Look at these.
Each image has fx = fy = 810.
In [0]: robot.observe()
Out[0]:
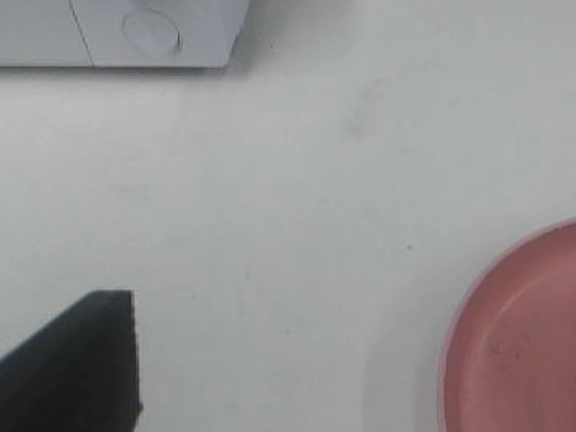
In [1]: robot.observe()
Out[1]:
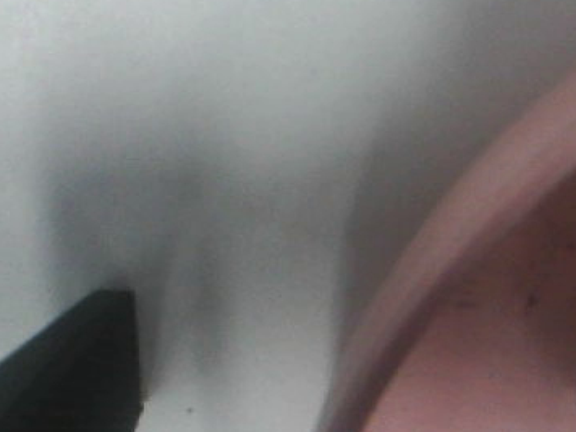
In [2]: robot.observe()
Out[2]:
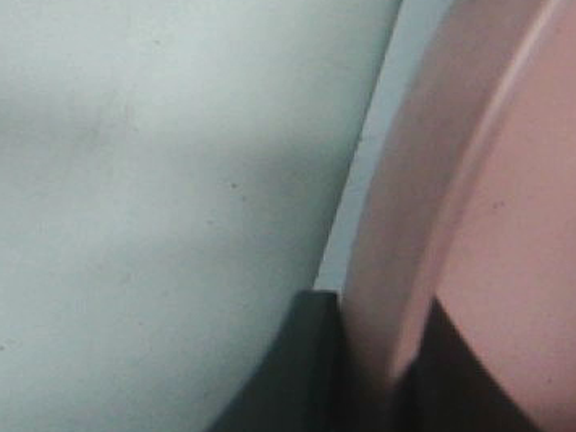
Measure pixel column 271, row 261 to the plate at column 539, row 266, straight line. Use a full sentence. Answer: Measured point to point, pixel column 271, row 261 and the plate at column 539, row 266 are 9.2 cm apart.
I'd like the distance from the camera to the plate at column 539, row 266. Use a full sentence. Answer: Relative to the camera, the plate at column 539, row 266 sits at a depth of 13.3 cm.
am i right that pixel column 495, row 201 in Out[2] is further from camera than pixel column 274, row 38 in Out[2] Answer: No
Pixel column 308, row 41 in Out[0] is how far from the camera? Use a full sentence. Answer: The scene depth at pixel column 308, row 41 in Out[0] is 57.1 cm.
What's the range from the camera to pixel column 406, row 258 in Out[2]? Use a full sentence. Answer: The depth of pixel column 406, row 258 in Out[2] is 9.3 cm.
